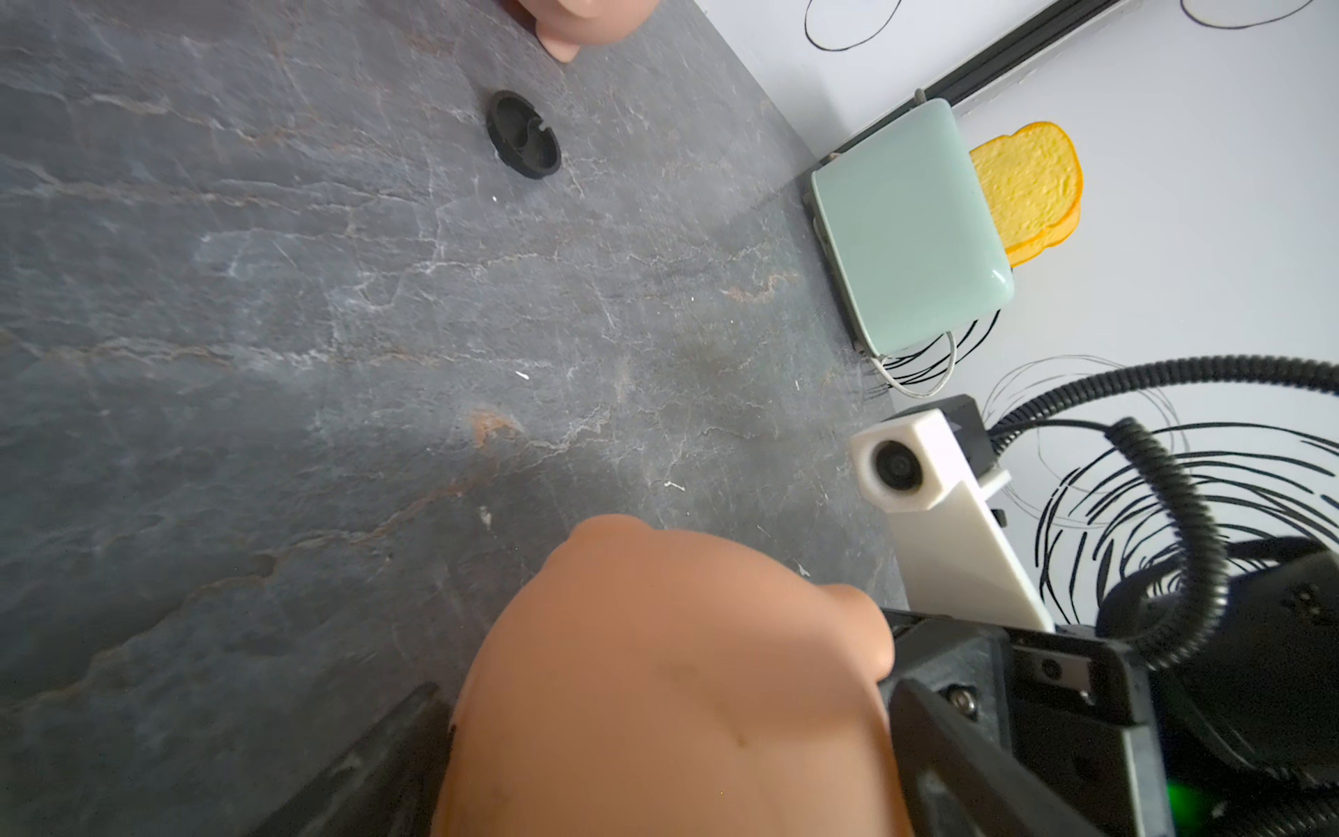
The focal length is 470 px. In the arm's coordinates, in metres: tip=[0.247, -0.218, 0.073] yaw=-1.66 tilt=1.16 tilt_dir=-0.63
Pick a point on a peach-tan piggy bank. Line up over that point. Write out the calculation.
Peach-tan piggy bank: at (569, 36)
Where the gripper would land: (665, 688)
Error right in the image ≈ -0.008 m
Error up in the image ≈ 0.267 m
Image right, in the arm's axes = (cos(yaw), sin(yaw)) = (cos(-1.66), sin(-1.66)) = (-0.089, -0.996)
Image up, in the arm's axes = (-sin(yaw), cos(yaw)) = (0.996, -0.089)
Move = error right · image right + error up · image up = -0.008 · (-0.089, -0.996) + 0.267 · (0.996, -0.089) = (0.267, -0.016) m
Goal = tip + move = (0.247, -0.218) + (0.267, -0.016) = (0.514, -0.234) m
Distance to move = √(0.267² + (-0.016)²) = 0.267 m
Lined up to begin with (within 0.02 m)? 0.267 ≥ 0.02, so no
